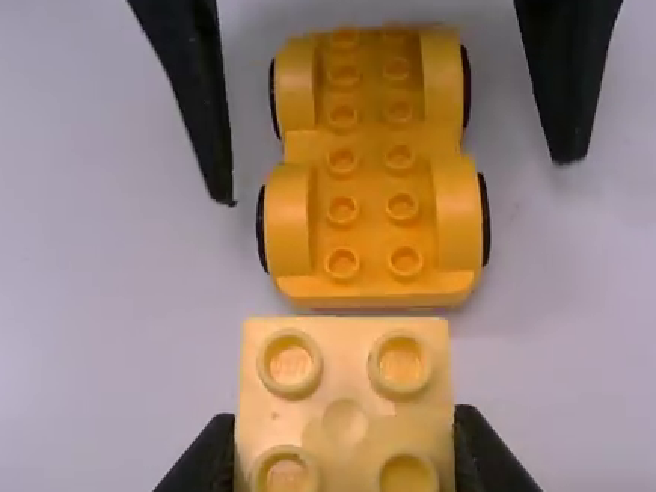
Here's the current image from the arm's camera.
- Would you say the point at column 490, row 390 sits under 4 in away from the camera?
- No
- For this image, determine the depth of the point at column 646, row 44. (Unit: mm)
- 201 mm
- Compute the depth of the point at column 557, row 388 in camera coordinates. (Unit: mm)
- 152 mm
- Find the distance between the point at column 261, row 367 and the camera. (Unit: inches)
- 3.4 in
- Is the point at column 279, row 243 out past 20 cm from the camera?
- No
